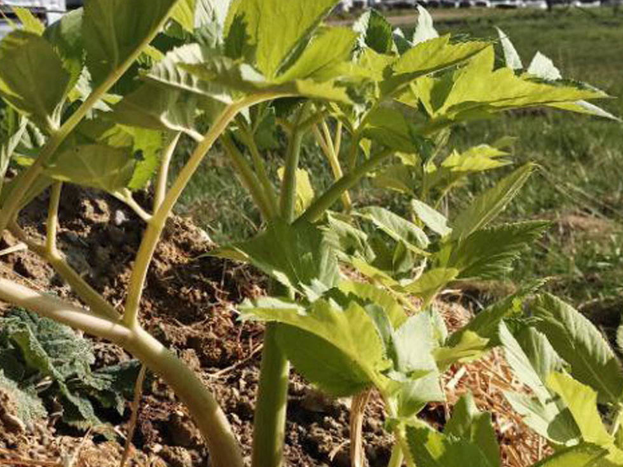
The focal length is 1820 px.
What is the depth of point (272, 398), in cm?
150.8
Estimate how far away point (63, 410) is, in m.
1.874
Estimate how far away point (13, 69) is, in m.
1.257
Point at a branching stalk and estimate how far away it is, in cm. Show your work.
Pixel: (173, 196)
Endpoints: (123, 319), (255, 93)
Size in the image = √((255 − 123)² + (319 − 93)²) = 262 px
True size ≈ 19.3 cm
Distance = focal length × true size ÷ size in the image = 1820 × 19.3 ÷ 262 = 134.1 cm
